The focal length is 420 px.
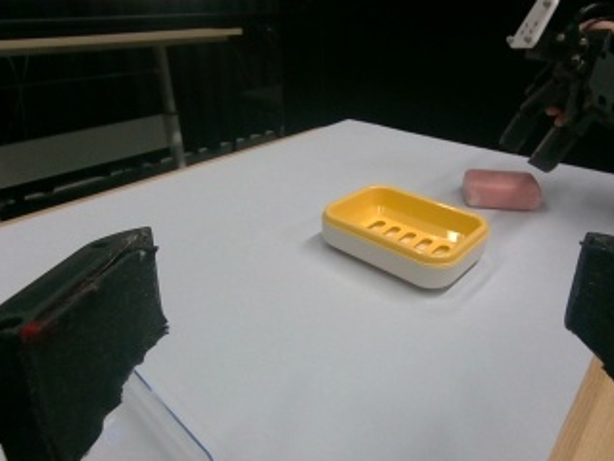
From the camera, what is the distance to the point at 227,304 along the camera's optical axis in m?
0.319

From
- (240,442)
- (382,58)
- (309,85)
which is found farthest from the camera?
(309,85)

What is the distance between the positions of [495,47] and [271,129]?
1.959 m

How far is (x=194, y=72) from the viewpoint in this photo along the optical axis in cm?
222.0

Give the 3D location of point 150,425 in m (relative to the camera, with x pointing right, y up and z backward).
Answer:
(-0.085, -0.106, -0.229)

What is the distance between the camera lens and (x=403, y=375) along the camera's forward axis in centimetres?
25.3

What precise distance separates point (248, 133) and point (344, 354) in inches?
95.03

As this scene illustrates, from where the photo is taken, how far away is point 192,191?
1.681ft

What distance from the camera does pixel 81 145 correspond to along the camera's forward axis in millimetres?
1632

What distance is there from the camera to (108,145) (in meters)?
1.692

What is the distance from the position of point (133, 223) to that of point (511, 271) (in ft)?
1.204

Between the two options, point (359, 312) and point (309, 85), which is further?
point (309, 85)

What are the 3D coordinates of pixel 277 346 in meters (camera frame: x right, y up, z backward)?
(-0.020, -0.077, -0.279)

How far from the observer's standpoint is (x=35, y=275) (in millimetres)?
360

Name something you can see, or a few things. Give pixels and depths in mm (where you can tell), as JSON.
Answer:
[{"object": "soap", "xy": [503, 189], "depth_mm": 438}, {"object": "dish", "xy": [405, 233]}]

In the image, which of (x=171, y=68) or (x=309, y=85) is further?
(x=171, y=68)

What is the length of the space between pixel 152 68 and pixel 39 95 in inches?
19.25

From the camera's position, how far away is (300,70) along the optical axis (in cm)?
144.4
